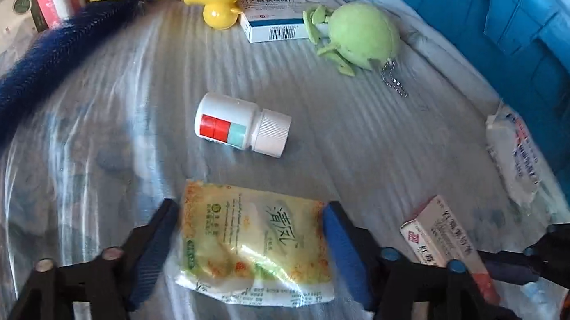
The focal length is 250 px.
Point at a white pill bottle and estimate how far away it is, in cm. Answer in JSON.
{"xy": [230, 121], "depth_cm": 13.2}
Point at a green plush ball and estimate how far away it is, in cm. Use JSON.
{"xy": [364, 34], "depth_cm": 17.6}
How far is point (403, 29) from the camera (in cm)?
23.8
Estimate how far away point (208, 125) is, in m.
0.134
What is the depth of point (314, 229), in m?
0.102
